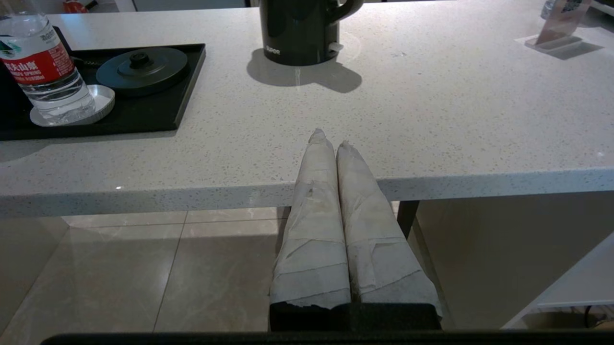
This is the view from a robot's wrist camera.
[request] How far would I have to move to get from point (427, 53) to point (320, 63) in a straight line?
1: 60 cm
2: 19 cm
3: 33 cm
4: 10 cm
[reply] 2
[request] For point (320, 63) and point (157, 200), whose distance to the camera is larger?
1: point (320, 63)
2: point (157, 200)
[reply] 1
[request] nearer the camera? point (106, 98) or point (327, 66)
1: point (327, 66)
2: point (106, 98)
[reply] 2
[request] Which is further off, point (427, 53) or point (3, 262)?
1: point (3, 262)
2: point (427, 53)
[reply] 1
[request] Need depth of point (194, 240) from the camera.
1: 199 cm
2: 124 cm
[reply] 2
